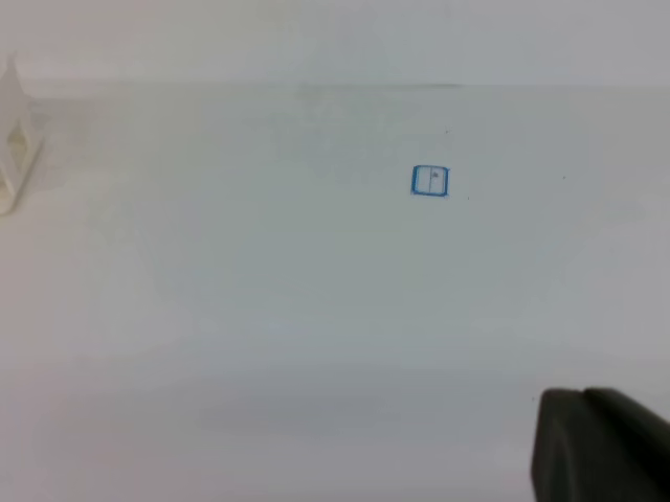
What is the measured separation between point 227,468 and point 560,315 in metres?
0.18

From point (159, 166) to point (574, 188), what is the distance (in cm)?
25.7

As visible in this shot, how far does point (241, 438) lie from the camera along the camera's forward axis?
0.28 m

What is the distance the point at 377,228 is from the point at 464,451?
0.459ft

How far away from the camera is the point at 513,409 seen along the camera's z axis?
290 millimetres

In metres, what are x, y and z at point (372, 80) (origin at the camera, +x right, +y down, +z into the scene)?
(0.035, -0.138, 0.466)

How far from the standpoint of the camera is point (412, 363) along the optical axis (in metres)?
0.31

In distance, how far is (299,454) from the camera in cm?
27.3

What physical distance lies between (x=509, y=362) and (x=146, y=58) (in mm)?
329

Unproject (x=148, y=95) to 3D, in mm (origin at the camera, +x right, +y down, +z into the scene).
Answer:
(-125, -124, 457)

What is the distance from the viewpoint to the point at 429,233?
0.36 metres

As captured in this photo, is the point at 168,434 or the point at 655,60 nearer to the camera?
the point at 168,434

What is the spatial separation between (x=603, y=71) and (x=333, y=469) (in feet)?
1.18

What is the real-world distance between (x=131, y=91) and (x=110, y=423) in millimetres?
268

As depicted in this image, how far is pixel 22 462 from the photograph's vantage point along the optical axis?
0.27 meters

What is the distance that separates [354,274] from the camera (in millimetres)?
343

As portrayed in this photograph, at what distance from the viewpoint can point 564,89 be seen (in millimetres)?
468

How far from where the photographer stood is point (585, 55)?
457 millimetres

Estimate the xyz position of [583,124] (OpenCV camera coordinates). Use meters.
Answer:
(0.177, -0.099, 0.438)

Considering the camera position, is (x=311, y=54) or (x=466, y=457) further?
(x=311, y=54)
